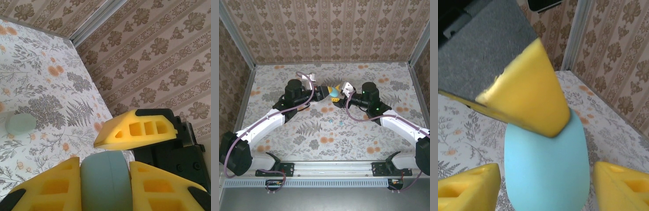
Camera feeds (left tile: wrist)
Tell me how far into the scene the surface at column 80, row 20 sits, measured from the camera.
The distance from the camera to the surface at column 80, row 20 comes out to 28.4 inches.
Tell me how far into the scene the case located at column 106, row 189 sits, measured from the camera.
The distance from the camera to the case located at column 106, row 189 comes out to 2.7 inches.
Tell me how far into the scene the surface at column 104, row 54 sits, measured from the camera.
The distance from the camera to the surface at column 104, row 54 comes out to 30.2 inches.
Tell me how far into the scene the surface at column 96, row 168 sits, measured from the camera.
The distance from the camera to the surface at column 96, row 168 comes out to 3.0 inches.
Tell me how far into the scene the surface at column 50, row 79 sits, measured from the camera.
The distance from the camera to the surface at column 50, row 79 comes out to 20.4 inches.
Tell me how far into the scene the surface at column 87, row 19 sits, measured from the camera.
The distance from the camera to the surface at column 87, row 19 comes out to 29.2 inches.
